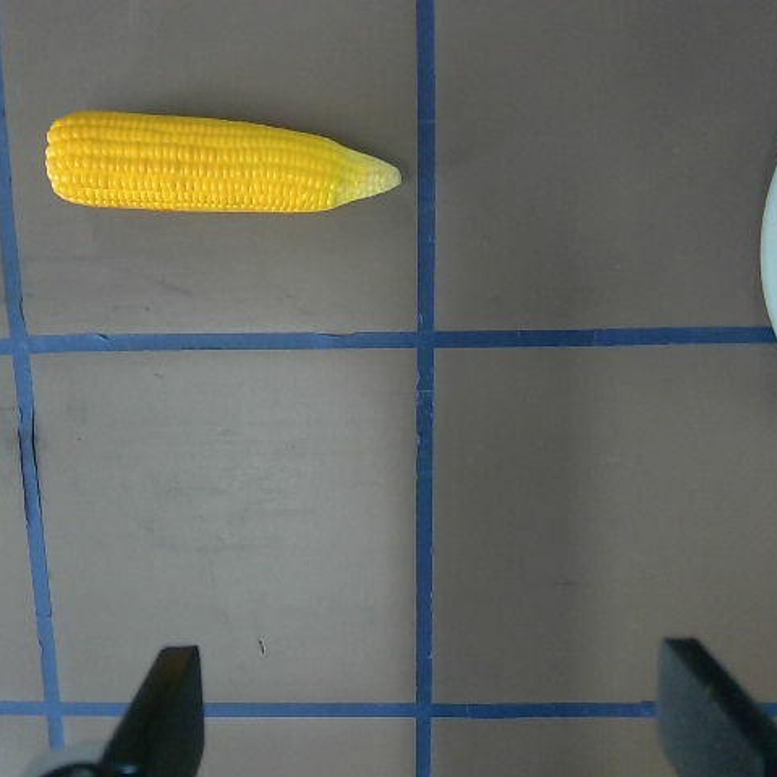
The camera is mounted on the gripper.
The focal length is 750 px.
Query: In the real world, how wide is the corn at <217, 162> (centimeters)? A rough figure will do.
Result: 5 cm.
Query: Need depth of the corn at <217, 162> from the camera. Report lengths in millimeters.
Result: 376 mm.
